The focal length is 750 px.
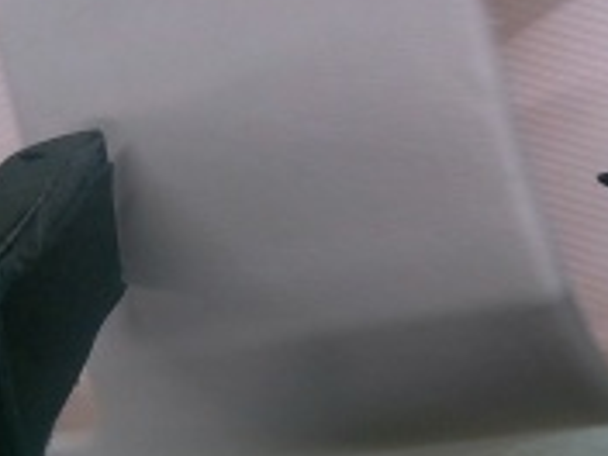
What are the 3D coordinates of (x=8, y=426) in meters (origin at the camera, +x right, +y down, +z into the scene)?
(-0.029, 0.019, 0.075)

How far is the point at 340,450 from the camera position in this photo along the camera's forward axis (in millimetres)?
153

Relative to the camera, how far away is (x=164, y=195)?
0.397 ft

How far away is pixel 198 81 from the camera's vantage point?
0.12 metres

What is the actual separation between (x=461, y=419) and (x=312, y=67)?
0.07 metres

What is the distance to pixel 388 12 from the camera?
0.357 ft

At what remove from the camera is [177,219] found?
12.2cm

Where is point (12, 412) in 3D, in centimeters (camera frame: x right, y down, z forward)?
(-2.9, 1.8, 7.6)

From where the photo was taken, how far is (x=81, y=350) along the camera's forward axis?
95 millimetres

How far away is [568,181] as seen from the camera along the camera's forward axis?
0.517 feet

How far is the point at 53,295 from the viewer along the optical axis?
87mm

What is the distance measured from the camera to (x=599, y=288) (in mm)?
155

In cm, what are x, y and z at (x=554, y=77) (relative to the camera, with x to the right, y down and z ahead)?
(5.4, -3.2, 15.8)

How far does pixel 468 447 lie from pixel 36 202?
0.11 metres
